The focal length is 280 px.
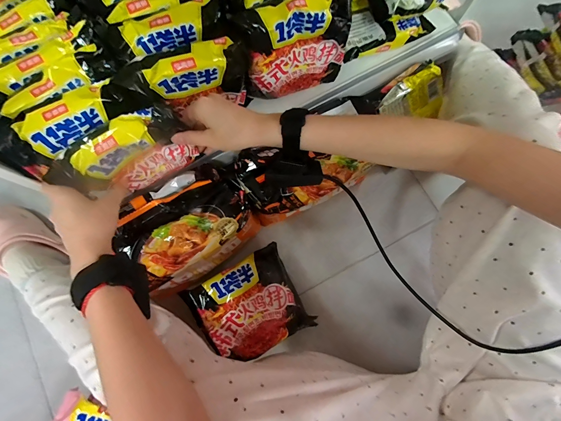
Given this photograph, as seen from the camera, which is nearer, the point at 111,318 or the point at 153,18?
the point at 111,318

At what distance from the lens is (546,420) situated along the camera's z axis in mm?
327

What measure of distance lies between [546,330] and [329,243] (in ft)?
1.066

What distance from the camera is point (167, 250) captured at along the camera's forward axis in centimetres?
42.8

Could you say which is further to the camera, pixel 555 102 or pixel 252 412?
pixel 555 102

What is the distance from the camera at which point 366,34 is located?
18.81 inches

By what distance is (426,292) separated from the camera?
0.529 m

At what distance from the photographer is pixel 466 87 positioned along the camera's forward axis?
1.436ft

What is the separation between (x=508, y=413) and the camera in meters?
0.336

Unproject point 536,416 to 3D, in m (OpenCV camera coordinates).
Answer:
(0.298, 0.240, 0.330)

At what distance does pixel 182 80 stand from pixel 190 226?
0.205 meters

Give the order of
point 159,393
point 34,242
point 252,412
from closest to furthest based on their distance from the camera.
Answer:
1. point 159,393
2. point 252,412
3. point 34,242

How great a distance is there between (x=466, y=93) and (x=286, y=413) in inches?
19.36

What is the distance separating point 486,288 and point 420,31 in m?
0.431

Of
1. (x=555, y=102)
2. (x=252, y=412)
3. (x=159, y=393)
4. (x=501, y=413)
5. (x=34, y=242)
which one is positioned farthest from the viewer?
(x=555, y=102)

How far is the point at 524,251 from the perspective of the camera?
0.980ft

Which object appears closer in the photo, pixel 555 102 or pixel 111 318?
pixel 111 318

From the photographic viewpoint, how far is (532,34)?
22.66 inches

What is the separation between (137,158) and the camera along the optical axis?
1.206 ft

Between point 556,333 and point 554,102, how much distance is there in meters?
0.558

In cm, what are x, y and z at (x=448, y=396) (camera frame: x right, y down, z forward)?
(23.2, 25.6, 39.1)

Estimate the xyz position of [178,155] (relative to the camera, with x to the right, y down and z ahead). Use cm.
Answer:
(-13.9, -7.5, 38.9)

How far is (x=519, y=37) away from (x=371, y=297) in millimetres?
632
